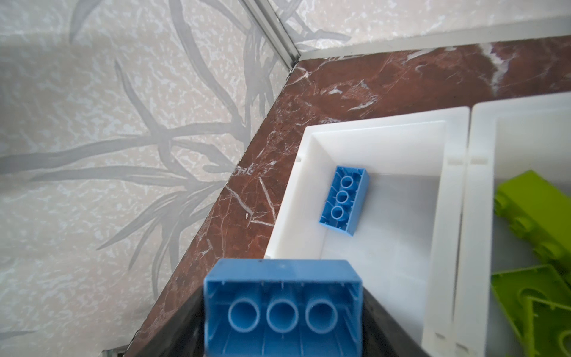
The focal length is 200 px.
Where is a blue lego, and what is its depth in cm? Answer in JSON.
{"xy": [349, 185], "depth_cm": 20.6}
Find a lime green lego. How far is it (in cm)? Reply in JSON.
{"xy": [514, 202], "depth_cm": 12.6}
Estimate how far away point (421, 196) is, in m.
0.18
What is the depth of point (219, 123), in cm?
42.5
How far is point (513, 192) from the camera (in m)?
0.13
